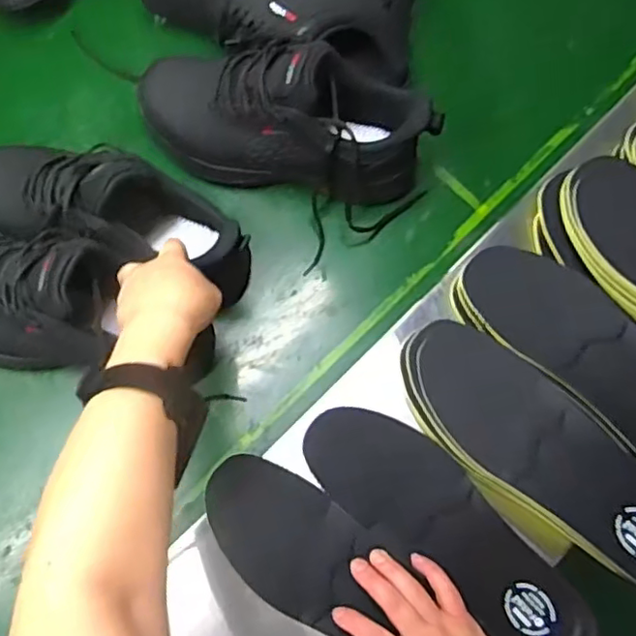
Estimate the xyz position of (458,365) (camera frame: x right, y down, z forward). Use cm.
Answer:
(11.9, 4.1, 54.2)

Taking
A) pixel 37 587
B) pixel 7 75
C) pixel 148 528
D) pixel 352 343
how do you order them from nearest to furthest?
pixel 37 587 < pixel 148 528 < pixel 352 343 < pixel 7 75

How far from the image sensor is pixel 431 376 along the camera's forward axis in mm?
540

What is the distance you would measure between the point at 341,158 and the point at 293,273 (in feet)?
0.402

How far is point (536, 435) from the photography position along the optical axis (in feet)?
1.699

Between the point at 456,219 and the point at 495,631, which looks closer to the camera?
the point at 495,631

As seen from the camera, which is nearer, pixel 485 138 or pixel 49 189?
pixel 49 189

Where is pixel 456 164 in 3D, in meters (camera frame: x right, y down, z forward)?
(0.139, -0.155, 0.645)

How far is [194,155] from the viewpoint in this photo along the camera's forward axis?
60.9 cm

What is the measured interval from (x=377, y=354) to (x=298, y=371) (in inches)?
2.94

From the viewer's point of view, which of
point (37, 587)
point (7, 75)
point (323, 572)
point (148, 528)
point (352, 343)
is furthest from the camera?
point (7, 75)

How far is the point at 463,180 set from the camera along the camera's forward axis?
25.52 inches

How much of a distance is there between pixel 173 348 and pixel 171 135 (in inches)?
11.73

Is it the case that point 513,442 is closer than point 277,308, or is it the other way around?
point 513,442

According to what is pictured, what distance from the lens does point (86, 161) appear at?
0.497 m

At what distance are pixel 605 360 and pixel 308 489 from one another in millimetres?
270

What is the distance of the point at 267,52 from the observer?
0.542 metres

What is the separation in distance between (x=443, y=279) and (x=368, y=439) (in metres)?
0.167

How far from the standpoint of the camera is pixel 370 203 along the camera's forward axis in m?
0.624

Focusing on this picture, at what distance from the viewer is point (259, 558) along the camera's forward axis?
0.495m

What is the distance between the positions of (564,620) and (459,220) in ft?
1.216

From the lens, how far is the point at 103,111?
63.7 cm

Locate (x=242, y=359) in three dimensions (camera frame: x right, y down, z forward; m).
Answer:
(-0.073, 0.040, 0.591)
